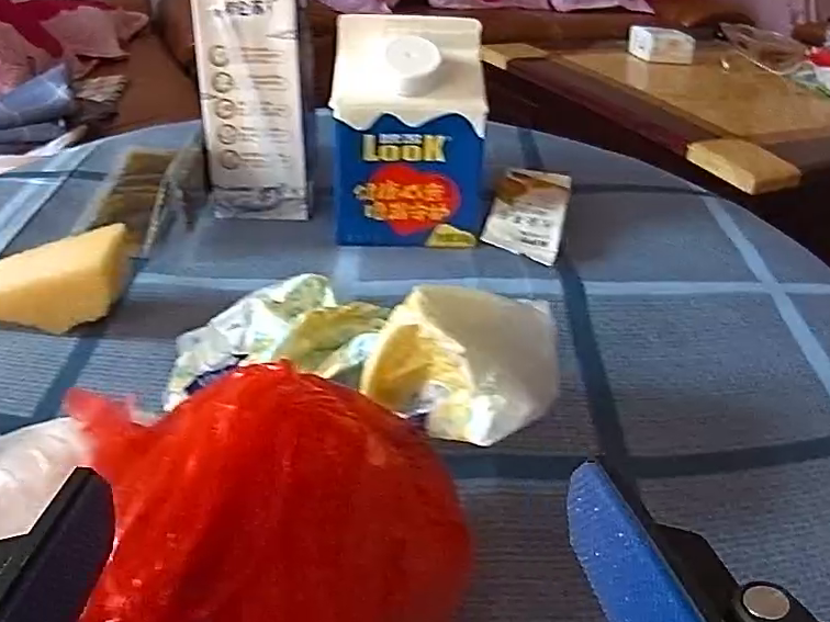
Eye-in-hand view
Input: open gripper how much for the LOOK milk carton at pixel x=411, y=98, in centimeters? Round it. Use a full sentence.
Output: The span of the LOOK milk carton at pixel x=411, y=98 from edge to edge is 7 cm.
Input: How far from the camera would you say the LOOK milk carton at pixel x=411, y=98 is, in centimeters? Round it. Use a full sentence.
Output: The z-distance from the camera to the LOOK milk carton at pixel x=411, y=98 is 29 cm.
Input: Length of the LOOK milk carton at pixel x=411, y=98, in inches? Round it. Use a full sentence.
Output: At full length, the LOOK milk carton at pixel x=411, y=98 measures close to 4 in.
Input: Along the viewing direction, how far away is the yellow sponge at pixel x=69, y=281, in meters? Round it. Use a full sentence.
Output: The estimated depth of the yellow sponge at pixel x=69, y=281 from the camera is 0.26 m.
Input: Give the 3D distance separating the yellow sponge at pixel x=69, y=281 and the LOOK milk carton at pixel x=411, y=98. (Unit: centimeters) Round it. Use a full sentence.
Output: In the real scene, the yellow sponge at pixel x=69, y=281 and the LOOK milk carton at pixel x=411, y=98 are separated by 17 cm, point to point.
